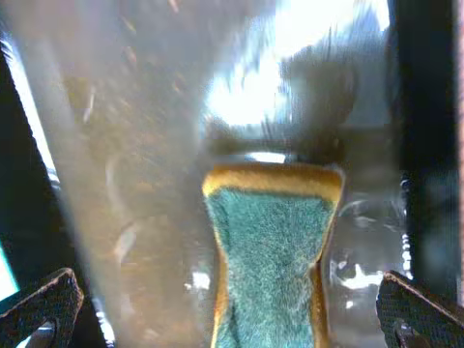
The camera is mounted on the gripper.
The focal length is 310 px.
Q1. Is the sponge located at the right of the gripper, in this picture?
A1. Yes.

Q2. Ignoring left-right and up-down, how far ahead of the fingers along the gripper's pointing direction is the sponge? Round it.
A2. 3 centimetres.

